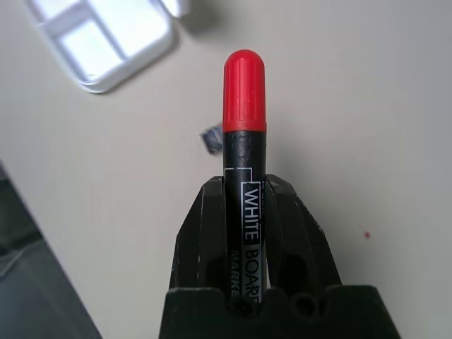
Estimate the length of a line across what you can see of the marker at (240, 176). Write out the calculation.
Physical size ~ 1.6 cm
Edges: (224, 176), (265, 176)
Size in the image = 265 - 224 = 41 px
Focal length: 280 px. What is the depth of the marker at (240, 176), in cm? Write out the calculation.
Depth = focal length * physical size / size in the image = 280 * 1.6 / 41 = 10.9 cm
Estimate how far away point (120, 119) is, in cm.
21.9
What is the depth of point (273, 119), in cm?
22.0
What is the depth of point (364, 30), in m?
0.224
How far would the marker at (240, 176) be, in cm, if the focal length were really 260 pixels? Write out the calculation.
Depth = focal length * physical size / size in the image = 260 * 1.6 / 41 = 10.1 cm
